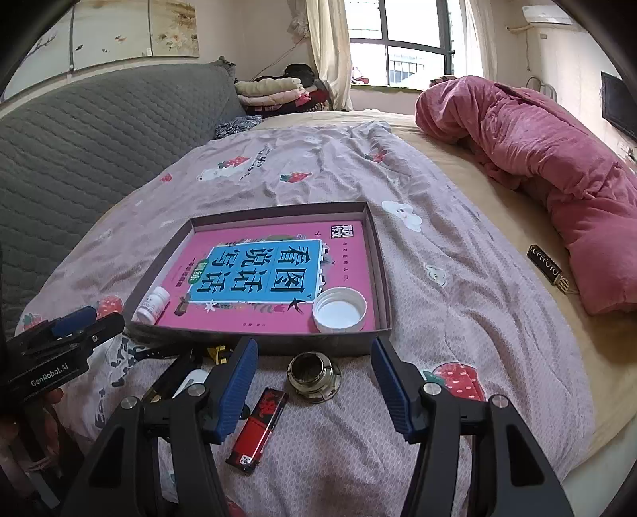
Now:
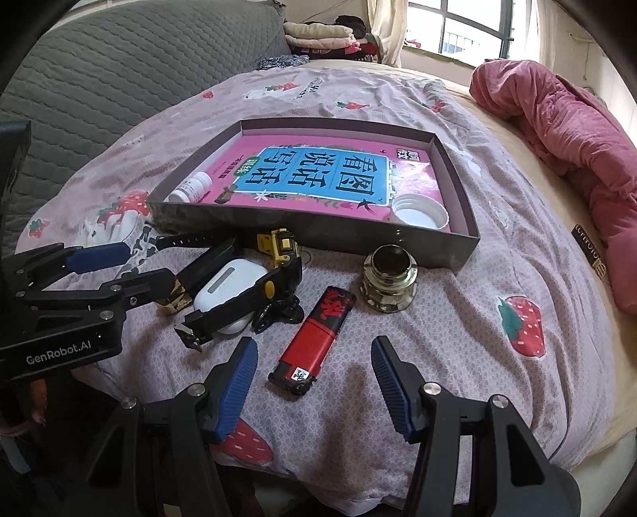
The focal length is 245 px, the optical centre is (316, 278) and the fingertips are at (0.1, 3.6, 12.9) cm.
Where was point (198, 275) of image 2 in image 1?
[166, 387]
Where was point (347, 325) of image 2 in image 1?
[282, 418]
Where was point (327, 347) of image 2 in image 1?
[264, 439]
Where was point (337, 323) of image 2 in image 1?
[271, 420]
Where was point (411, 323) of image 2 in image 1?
[334, 412]
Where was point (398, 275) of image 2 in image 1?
[312, 379]
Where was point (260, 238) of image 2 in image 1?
[210, 351]
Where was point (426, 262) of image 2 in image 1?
[352, 352]
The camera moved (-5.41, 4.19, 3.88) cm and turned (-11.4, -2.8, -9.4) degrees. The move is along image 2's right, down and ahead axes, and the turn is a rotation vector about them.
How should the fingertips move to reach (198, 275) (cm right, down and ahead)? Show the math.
Same point in image 1: (166, 387)
Lens distortion: too large to triangulate
Estimated depth ≈ 17.0 cm
Right of the camera ≈ -8.9 cm
Down from the camera ≈ -0.3 cm
From the fingertips = (right, down, depth) − fingertips = (-8.9, -0.3, 17.0) − (0.1, 3.6, 12.9) = (-9.0, -3.9, 4.1) cm
Between the fingers? no
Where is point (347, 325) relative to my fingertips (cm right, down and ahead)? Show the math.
Same point in image 1: (282, 418)
Lens distortion: too large to triangulate
Estimated depth ≈ 15.9 cm
Right of the camera = (x − centre x) × depth ÷ focal length = (347 − 316) × 15.9 ÷ 245 = 2.0 cm
Down from the camera = (y − centre y) × depth ÷ focal length = (325 − 278) × 15.9 ÷ 245 = 3.1 cm
From the fingertips = (right, down, depth) − fingertips = (2.0, 3.1, 15.9) − (0.1, 3.6, 12.9) = (1.9, -0.5, 3.0) cm
Between the fingers? no
